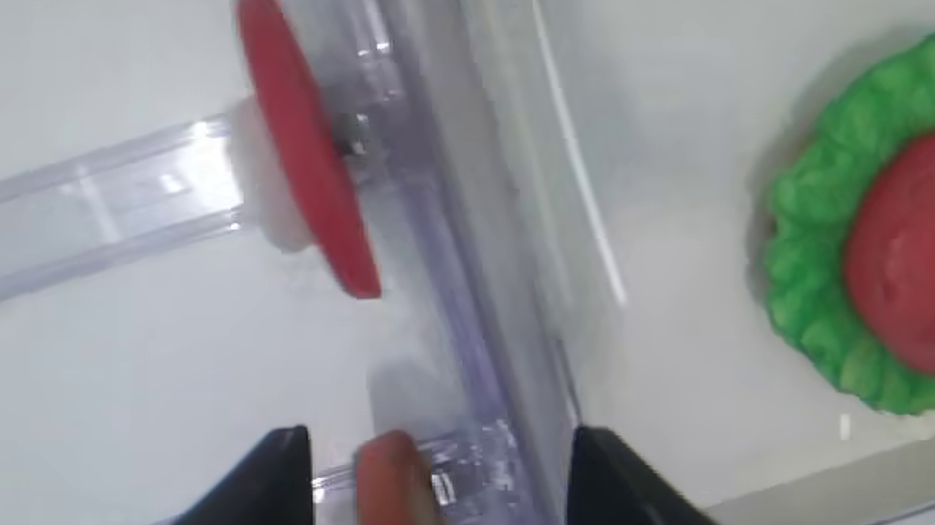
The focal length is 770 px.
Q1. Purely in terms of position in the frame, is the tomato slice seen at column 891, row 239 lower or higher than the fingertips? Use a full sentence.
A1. In the frame, the tomato slice seen at column 891, row 239 appears higher than the fingertips.

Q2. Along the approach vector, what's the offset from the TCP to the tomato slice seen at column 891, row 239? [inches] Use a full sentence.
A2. For the fingertips to be even with the tomato slice seen at column 891, row 239, the arm must advance 4.6 inches.

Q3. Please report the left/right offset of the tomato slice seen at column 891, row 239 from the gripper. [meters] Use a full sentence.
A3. The arm's lateral step to align the jaws with the tomato slice seen at column 891, row 239 is 0.138 meters to the right.

